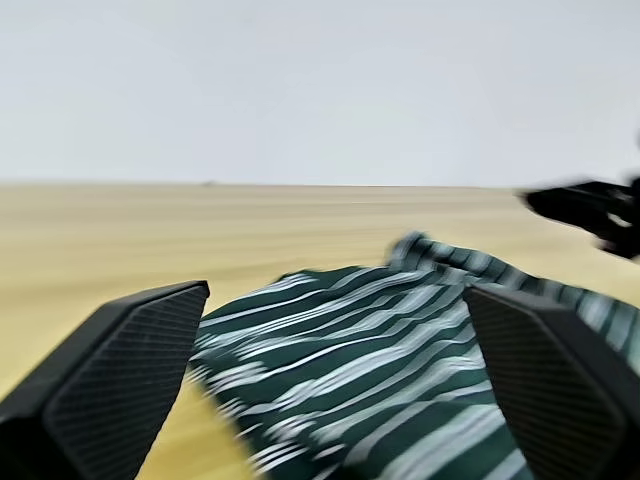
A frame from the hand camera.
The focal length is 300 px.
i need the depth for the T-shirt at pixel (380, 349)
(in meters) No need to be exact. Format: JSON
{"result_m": 0.22}
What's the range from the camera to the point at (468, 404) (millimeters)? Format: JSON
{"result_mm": 184}
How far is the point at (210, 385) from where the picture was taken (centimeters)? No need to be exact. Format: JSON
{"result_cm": 19}
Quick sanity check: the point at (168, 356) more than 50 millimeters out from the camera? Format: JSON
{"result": true}
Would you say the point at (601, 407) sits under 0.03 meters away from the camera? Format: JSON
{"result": false}
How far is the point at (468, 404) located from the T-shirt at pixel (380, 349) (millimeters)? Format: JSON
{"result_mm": 64}
